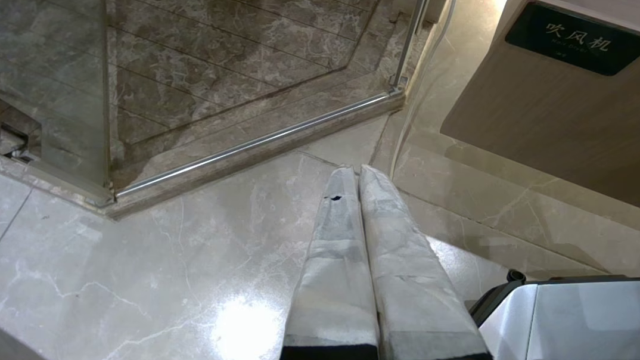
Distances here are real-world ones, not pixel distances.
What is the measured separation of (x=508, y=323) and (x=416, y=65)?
20.27 inches

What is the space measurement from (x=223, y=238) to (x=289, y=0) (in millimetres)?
498

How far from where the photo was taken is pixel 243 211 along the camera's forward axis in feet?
2.210

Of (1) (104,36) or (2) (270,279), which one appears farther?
(1) (104,36)

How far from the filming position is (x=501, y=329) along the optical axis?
407 millimetres

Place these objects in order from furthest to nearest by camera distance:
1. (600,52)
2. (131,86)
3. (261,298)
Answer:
(131,86)
(261,298)
(600,52)

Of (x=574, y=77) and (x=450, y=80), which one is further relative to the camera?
(x=450, y=80)

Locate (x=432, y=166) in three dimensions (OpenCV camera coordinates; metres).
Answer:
(0.204, -0.025, 0.705)

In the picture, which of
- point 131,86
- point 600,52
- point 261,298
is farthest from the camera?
point 131,86

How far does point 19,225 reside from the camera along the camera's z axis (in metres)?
0.660

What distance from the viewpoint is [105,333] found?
60.6cm

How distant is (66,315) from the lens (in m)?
0.616

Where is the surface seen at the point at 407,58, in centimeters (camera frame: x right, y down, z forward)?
(16.9, -23.5, 75.6)

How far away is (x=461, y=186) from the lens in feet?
2.280

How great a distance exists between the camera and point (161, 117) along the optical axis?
2.351ft

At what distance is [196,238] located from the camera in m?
0.655

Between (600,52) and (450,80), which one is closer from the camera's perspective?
(600,52)

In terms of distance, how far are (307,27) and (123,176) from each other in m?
0.448

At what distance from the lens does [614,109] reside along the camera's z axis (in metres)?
0.357

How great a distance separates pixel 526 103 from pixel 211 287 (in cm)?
52.5

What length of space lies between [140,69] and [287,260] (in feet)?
1.517

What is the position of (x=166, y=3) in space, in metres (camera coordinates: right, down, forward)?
(-0.313, -0.360, 0.798)

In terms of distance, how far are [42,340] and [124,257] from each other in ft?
0.579
